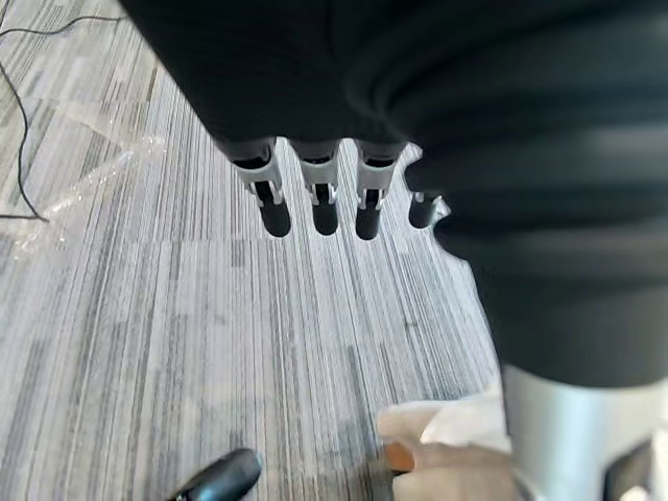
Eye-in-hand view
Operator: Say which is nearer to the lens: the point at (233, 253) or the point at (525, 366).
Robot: the point at (525, 366)
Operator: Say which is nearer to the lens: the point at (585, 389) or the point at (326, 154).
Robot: the point at (585, 389)
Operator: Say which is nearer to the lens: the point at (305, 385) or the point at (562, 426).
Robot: the point at (562, 426)
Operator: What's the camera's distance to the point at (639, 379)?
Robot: ~6.1 cm
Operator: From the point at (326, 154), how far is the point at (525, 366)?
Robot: ~10.3 cm
